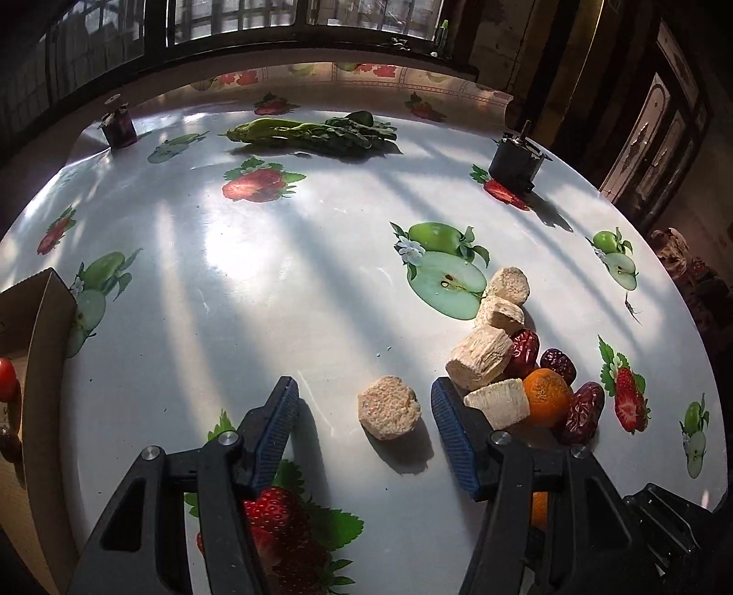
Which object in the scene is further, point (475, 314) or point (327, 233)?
point (327, 233)

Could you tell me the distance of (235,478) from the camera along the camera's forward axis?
61mm

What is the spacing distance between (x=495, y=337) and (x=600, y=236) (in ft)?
0.97

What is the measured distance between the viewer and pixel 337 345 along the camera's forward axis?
0.459 ft

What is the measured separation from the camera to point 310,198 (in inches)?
8.17

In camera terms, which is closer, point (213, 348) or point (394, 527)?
point (394, 527)

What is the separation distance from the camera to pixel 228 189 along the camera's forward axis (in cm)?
20.6

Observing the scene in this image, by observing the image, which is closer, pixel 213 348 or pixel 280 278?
pixel 213 348

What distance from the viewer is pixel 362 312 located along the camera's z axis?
153mm

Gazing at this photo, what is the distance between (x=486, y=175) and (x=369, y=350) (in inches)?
11.08

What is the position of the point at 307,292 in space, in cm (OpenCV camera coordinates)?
(-3.2, -0.9, 15.6)

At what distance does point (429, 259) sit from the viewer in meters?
0.19

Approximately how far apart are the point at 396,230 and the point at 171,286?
158 mm

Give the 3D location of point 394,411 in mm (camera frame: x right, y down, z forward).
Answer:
(12, 42, 108)

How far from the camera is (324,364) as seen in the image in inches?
5.25

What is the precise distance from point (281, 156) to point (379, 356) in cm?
22.9

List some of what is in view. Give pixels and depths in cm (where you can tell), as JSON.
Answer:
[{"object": "bench", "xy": [284, 293], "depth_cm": 15.3}, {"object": "pale cut chunk", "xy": [390, 408], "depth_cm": 10.9}, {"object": "cardboard box", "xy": [41, 348]}]

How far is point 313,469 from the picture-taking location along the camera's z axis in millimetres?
105
